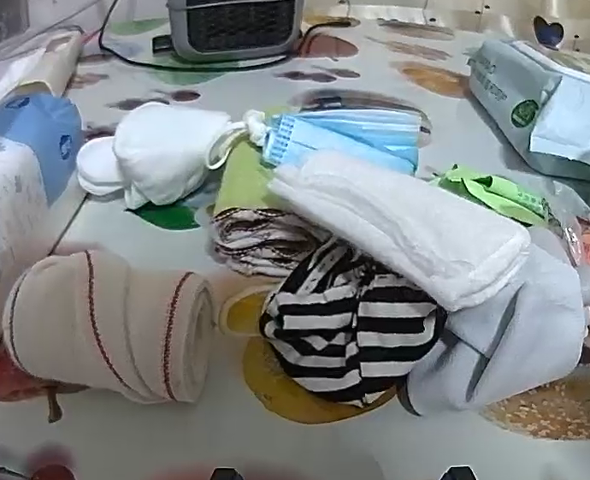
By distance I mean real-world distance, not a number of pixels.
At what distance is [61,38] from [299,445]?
1.663 feet

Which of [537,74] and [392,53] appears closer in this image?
[537,74]

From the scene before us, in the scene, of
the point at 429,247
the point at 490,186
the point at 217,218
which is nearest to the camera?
the point at 429,247

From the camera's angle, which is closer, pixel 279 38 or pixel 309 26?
pixel 279 38

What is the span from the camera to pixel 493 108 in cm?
36.5

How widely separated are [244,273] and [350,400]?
0.08 meters

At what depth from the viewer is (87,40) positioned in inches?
21.41

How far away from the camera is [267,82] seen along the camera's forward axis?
418 millimetres

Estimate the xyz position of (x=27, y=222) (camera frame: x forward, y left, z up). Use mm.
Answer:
(221, 122, 13)

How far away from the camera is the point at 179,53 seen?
450mm

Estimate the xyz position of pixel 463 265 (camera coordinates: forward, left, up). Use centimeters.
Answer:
(15.3, -5.1, -0.7)

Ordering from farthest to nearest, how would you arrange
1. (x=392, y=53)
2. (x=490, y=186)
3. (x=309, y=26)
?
1. (x=309, y=26)
2. (x=392, y=53)
3. (x=490, y=186)

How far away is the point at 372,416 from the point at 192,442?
0.213 feet

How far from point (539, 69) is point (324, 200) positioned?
0.716 feet

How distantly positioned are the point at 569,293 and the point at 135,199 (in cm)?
20.7

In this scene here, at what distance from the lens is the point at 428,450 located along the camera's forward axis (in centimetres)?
16.8

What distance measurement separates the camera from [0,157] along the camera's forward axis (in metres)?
0.21

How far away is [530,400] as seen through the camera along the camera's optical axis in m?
0.18

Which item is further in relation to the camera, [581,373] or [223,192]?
[223,192]

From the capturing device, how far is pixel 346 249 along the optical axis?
21.5 cm

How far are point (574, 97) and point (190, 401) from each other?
283 millimetres

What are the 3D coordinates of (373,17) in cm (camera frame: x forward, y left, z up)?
(62.6, -9.2, 28.7)

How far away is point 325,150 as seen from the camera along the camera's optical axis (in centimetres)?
24.1
